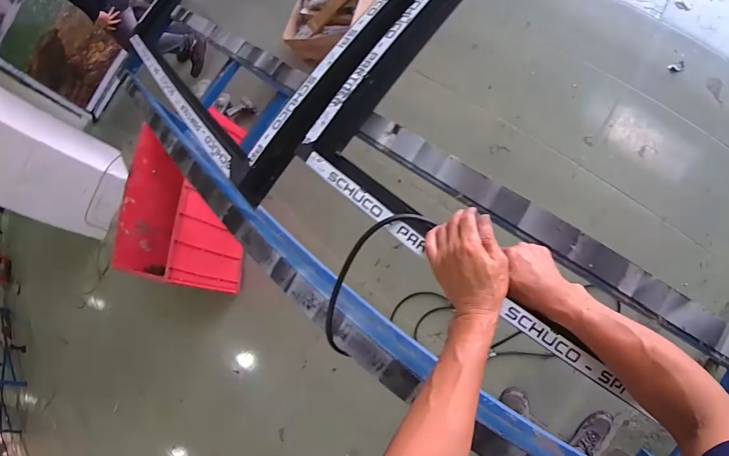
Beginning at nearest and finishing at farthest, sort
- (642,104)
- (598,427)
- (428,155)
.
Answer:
(428,155), (598,427), (642,104)

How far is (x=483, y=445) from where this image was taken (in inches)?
18.66

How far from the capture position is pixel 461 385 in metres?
0.377

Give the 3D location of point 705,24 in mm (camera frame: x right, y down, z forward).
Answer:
(1449, -826, 1007)

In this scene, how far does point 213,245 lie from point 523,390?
52.51 inches

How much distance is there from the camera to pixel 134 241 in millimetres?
1678

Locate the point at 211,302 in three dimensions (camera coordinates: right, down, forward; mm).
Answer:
(-716, 364, 1708)

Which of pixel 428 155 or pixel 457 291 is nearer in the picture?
pixel 457 291

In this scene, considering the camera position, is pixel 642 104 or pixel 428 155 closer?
pixel 428 155

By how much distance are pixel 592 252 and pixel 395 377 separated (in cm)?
33.2

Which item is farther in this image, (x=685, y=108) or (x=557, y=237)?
(x=685, y=108)

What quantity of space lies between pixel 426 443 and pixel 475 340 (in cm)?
13.2

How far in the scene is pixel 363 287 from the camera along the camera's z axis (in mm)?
1456

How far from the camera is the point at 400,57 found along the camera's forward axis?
0.635 m

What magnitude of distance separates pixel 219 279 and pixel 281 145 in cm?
115.3

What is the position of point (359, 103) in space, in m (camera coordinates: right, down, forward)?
(-0.010, -0.211, 0.643)

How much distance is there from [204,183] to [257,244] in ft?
0.750

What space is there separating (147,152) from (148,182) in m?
0.154

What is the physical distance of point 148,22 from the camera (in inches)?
42.62

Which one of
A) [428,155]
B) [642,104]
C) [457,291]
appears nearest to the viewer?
[457,291]

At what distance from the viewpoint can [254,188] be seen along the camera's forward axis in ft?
2.301

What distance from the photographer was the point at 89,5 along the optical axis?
149.8cm

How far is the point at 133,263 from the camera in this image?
1.684 m
